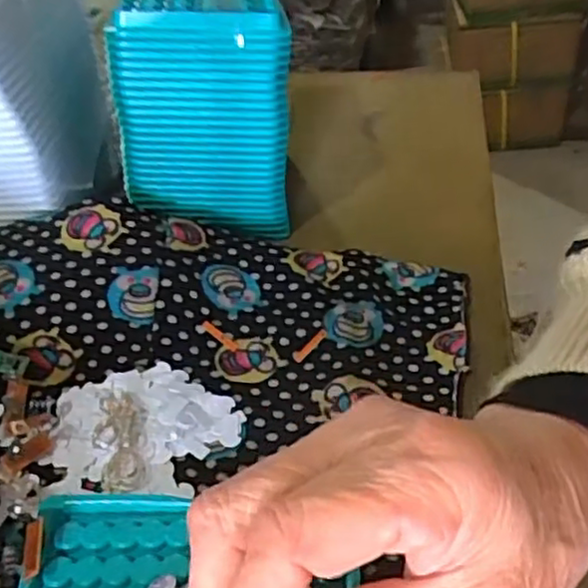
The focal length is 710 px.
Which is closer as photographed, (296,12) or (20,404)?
(20,404)

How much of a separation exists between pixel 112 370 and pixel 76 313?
0.035 meters

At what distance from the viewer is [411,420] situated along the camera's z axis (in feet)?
0.584

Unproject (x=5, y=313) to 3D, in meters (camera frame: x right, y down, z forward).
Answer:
(-0.148, 0.010, 0.362)

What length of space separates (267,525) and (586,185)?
5.795 feet

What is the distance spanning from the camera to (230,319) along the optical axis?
1.235ft

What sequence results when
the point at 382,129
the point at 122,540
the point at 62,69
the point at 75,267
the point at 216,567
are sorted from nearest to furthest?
the point at 216,567 → the point at 122,540 → the point at 75,267 → the point at 62,69 → the point at 382,129

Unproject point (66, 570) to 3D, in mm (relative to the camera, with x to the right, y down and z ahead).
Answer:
(-90, 109, 280)

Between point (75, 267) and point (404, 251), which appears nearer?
point (75, 267)

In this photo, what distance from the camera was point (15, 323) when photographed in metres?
0.360

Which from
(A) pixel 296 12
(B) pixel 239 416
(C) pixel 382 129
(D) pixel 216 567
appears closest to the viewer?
(D) pixel 216 567

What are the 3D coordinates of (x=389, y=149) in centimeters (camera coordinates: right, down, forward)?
(6.9, -10.5, 51.4)

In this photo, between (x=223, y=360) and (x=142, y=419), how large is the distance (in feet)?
0.171

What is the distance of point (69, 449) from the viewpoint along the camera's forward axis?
32.4cm

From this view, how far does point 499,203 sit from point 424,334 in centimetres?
141.3

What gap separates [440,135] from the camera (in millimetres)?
527

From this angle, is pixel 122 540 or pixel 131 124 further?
pixel 131 124

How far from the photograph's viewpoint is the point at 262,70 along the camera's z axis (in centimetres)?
37.5

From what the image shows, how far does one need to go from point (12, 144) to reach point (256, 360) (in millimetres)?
180

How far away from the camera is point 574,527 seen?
0.190 meters

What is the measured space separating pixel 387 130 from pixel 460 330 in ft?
0.741

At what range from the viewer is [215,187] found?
0.429m

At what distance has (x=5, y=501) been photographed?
1.003ft
